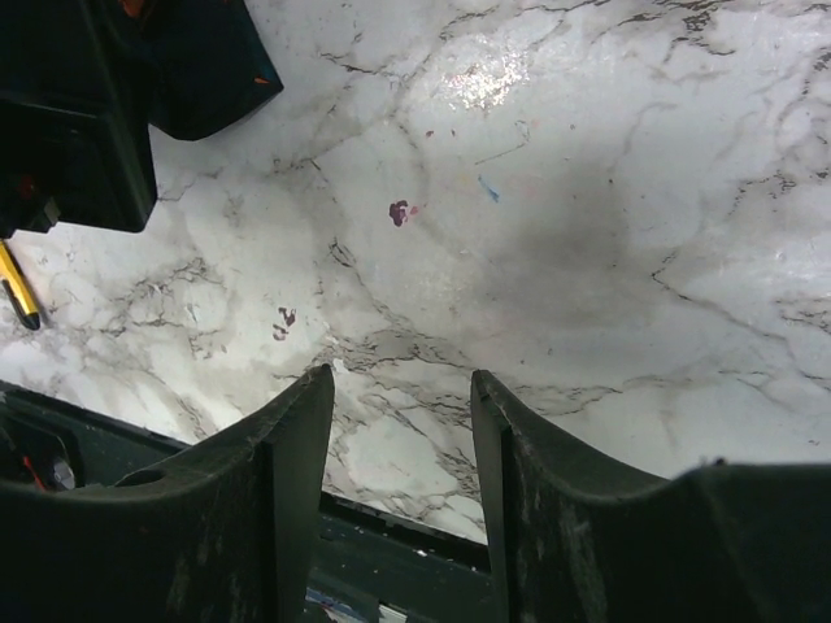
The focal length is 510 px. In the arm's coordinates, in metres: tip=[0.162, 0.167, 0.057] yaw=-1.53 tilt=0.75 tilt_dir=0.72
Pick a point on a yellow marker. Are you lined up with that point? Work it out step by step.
Yellow marker: pixel (16, 286)
Going straight down, the gripper lands at: (468, 334)
Error right in the image ≈ -0.332 m
Error up in the image ≈ -0.015 m (measured parallel to the ground, though from here the point appears above the landing spot)
Image right, in the arm's axes = (cos(yaw), sin(yaw)) = (cos(-1.53), sin(-1.53)) = (0.041, -0.999)
Image up, in the arm's axes = (-sin(yaw), cos(yaw)) = (0.999, 0.041)
Move = error right * image right + error up * image up = -0.332 * (0.041, -0.999) + (-0.015) * (0.999, 0.041) = (-0.029, 0.331) m
Goal = tip + move = (0.162, 0.167) + (-0.029, 0.331) = (0.133, 0.498) m
Distance to move = sqrt((-0.029)^2 + 0.331^2) = 0.332 m
Lined up (within 0.02 m)? 0.332 >= 0.02, so no
